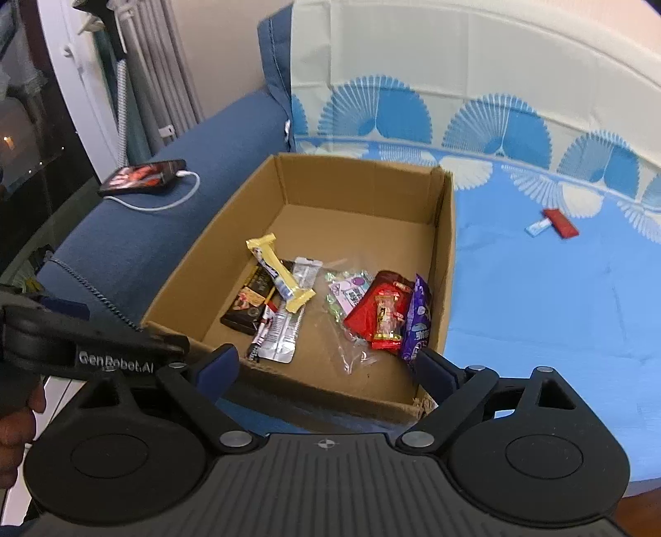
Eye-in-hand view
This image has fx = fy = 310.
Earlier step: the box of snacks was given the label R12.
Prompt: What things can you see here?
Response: Cardboard box, snack packets, phone, white cable, blue patterned sheet, blue armrest, black gripper, part of a hand

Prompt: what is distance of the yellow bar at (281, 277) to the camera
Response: 376 millimeters.

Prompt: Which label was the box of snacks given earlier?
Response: R12

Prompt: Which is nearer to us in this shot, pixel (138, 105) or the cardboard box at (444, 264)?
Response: The cardboard box at (444, 264).

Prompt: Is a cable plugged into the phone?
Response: Yes, a white one.

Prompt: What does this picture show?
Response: A black gripper is in front of an open cardboard box holding a few snack packets, set on a blue patterned sheet beside a blue armrest with a phone on it.

